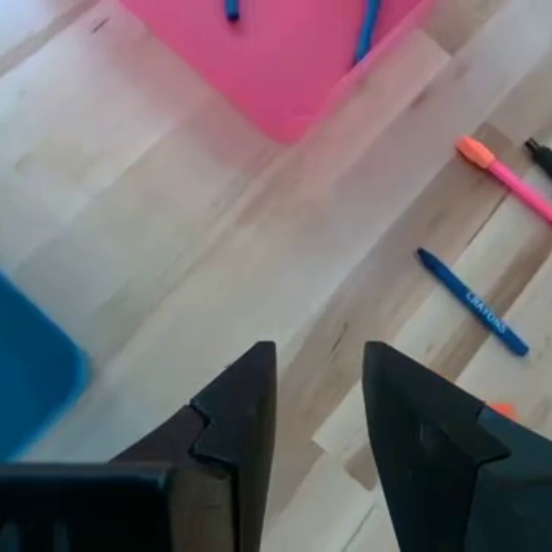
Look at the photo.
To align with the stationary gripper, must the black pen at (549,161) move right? no
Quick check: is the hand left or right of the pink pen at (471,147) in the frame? left
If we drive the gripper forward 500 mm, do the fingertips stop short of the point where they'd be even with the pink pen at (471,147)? no
